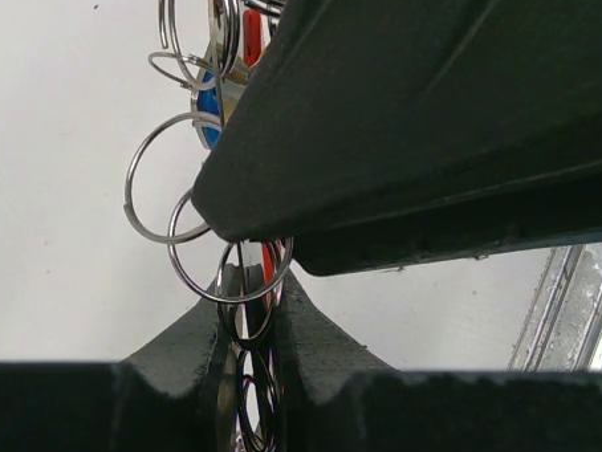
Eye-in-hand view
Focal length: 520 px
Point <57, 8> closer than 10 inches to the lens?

No

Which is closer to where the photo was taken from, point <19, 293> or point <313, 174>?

Looks like point <313, 174>.

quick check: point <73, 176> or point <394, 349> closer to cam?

Point <394, 349>.

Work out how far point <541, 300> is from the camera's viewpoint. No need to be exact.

It's 16 inches away.

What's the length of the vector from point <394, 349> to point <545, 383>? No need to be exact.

The distance is about 16 inches.

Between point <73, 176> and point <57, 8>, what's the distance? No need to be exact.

My estimate is 7 inches.

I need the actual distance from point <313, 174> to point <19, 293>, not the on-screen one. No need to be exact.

About 20 inches, straight-line.

